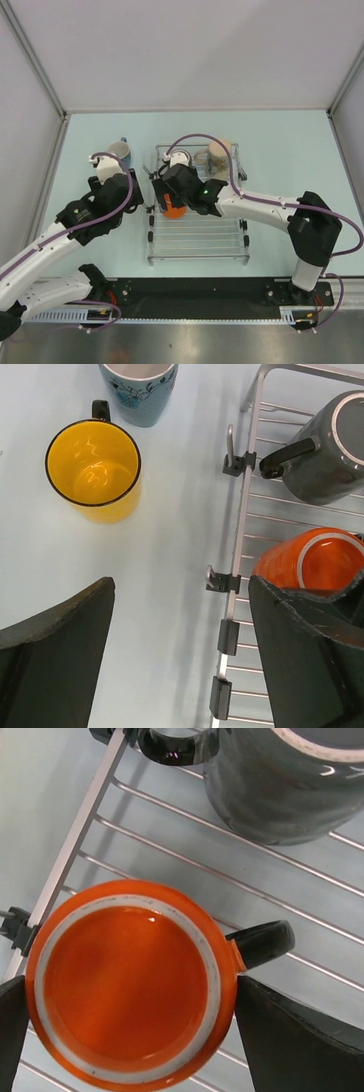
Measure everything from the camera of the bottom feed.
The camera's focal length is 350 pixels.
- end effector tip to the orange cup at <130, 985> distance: 1.6 cm
